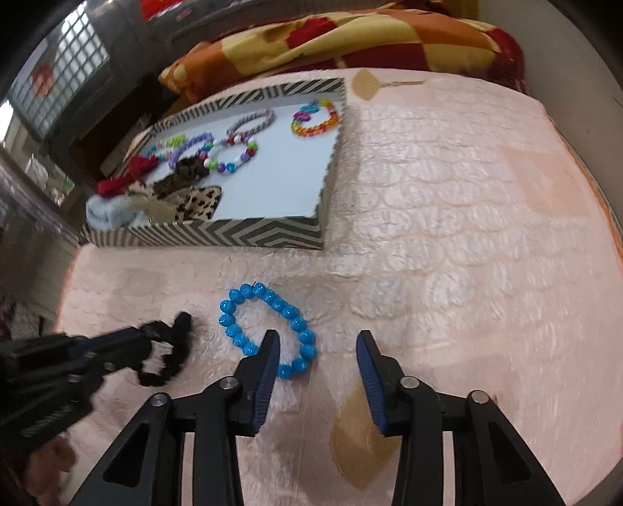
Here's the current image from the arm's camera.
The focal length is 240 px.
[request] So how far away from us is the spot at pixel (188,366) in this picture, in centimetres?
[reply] 14.6
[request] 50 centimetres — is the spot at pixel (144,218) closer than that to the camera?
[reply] Yep.
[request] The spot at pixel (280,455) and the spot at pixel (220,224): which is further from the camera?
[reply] spot at pixel (220,224)
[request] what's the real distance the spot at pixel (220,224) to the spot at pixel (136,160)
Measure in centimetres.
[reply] 27.5
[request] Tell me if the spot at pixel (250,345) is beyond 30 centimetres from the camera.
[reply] Nope.
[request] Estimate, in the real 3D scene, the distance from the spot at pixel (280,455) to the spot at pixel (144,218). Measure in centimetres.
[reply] 27.2
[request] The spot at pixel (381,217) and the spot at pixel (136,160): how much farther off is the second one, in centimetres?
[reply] 9.1
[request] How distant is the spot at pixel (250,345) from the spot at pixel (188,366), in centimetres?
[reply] 5.4
